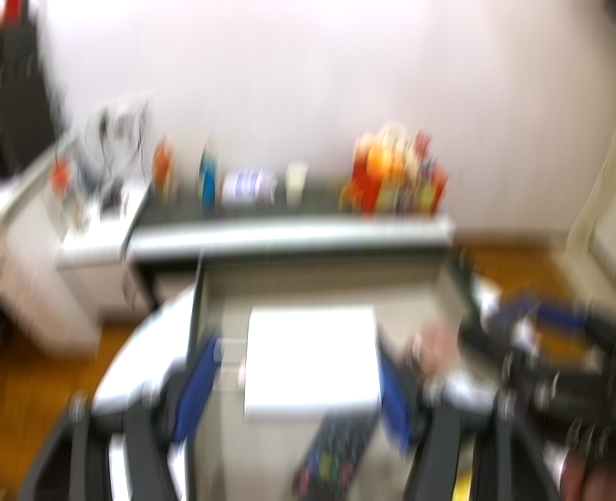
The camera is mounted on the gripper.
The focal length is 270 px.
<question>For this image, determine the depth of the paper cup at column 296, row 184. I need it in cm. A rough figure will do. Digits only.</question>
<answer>97</answer>
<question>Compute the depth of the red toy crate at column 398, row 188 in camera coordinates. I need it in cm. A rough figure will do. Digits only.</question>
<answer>93</answer>
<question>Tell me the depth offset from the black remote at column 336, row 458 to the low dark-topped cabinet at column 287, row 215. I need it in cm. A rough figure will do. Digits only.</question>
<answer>77</answer>
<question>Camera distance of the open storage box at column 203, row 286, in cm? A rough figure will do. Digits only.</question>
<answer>25</answer>
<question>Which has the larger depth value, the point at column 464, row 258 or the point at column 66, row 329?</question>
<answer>point at column 464, row 258</answer>
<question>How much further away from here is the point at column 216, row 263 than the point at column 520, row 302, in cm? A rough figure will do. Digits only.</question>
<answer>10</answer>
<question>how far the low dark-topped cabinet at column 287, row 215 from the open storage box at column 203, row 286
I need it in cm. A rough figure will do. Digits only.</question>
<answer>71</answer>
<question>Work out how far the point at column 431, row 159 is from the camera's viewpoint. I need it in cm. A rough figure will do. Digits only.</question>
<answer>115</answer>
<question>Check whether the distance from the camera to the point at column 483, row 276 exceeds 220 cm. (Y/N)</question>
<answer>N</answer>
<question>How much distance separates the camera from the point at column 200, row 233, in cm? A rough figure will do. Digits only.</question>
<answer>83</answer>
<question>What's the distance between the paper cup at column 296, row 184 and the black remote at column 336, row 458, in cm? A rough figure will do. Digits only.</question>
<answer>91</answer>
